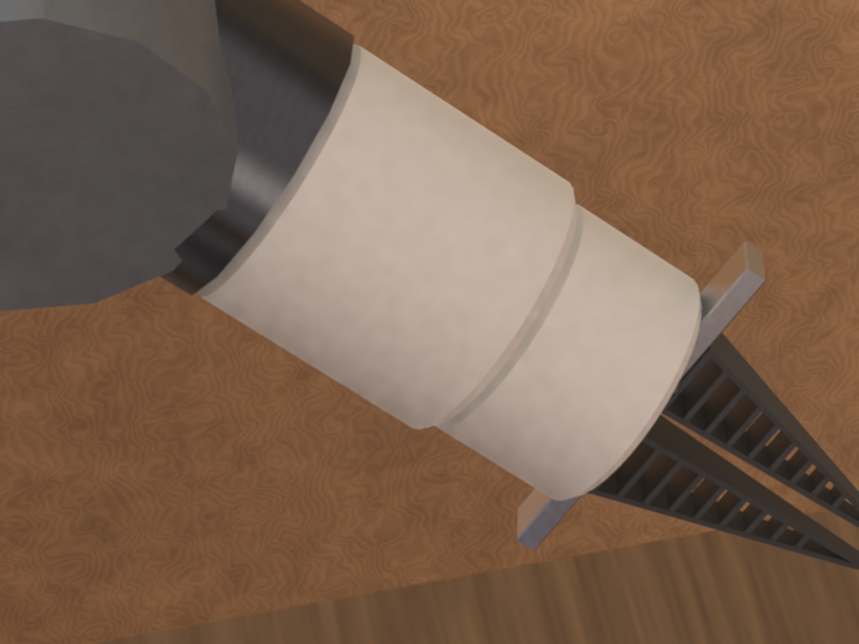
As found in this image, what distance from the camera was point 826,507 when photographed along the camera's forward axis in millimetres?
815

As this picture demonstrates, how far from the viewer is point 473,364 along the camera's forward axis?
762mm

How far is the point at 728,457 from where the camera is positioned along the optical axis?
1.481m

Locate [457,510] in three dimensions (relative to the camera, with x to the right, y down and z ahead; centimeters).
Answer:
(1.3, 8.6, 147.0)

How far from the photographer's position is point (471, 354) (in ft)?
2.496

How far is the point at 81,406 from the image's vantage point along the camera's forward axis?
53.55 inches

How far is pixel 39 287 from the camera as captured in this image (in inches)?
29.88

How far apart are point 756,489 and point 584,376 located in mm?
74

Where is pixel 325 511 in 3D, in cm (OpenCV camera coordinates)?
(-4.7, 8.6, 145.1)

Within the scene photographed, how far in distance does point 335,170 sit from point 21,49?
86 mm

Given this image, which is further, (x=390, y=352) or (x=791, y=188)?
(x=791, y=188)

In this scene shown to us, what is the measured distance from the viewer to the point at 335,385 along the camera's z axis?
138.3cm

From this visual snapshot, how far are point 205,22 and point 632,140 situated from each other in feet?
1.932

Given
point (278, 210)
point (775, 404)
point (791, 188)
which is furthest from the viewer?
point (791, 188)

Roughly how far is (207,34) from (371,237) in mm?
63

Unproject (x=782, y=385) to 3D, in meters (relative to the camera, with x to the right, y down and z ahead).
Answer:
(0.159, 0.029, 1.447)

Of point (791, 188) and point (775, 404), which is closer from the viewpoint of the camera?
point (775, 404)

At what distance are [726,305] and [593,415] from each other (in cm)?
4.4

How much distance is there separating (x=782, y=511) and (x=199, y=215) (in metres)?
0.177

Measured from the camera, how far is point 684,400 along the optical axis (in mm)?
806

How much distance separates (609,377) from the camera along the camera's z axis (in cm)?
77.0

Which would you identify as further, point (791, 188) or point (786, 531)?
point (791, 188)

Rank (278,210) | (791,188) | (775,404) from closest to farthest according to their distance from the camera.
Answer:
(278,210) < (775,404) < (791,188)
